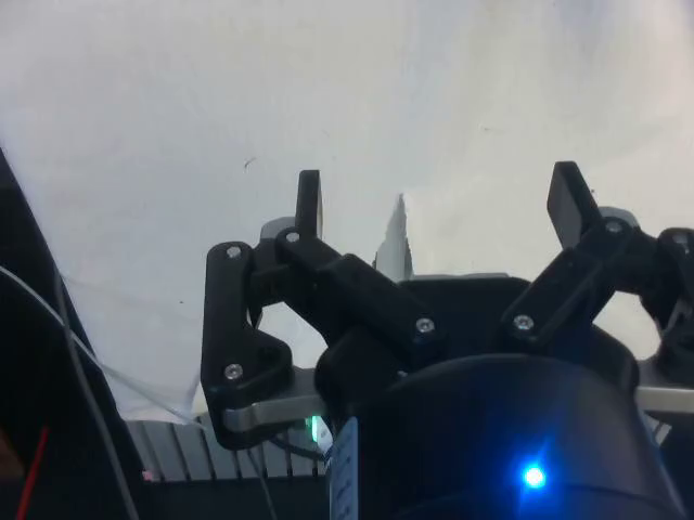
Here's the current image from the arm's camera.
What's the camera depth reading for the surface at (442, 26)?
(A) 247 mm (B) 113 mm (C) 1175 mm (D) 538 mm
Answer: (D)
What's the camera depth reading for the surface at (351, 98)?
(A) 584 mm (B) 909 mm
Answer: (A)
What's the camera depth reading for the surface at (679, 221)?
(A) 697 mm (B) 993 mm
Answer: (A)
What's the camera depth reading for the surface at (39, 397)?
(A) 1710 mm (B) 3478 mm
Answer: (A)
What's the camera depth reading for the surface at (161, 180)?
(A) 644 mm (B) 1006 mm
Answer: (A)
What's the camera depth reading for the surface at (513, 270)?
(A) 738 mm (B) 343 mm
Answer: (A)
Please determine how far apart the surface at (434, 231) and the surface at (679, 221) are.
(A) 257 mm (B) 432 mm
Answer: (A)
